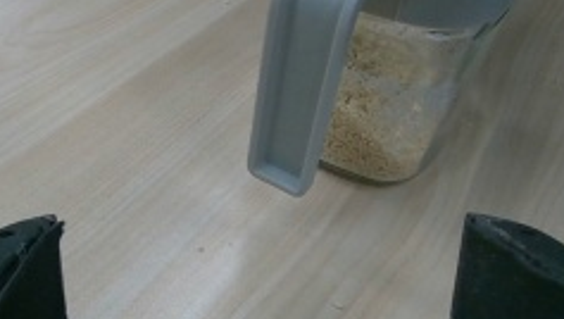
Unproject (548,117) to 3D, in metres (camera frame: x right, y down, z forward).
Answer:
(0.119, -0.018, 0.250)

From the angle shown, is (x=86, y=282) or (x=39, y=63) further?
(x=39, y=63)

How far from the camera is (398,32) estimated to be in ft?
0.529

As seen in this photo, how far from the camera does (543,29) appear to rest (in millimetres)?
308

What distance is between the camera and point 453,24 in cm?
15.7

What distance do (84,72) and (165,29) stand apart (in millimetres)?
52

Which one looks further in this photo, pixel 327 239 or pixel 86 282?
pixel 327 239

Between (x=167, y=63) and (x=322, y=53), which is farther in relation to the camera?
(x=167, y=63)

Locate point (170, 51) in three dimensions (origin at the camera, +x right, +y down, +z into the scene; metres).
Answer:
(-0.056, -0.053, 0.256)

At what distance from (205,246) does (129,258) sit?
0.026 m

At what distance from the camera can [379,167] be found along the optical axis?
0.197 metres

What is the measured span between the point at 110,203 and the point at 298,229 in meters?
0.069

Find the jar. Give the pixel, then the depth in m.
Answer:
(398, 98), 0.178 m

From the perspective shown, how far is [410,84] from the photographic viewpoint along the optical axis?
174 mm

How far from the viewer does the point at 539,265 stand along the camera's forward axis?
82 mm

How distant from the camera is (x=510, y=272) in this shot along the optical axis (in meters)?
0.086

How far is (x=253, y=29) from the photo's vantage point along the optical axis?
10.88 inches

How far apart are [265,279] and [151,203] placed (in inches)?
2.02
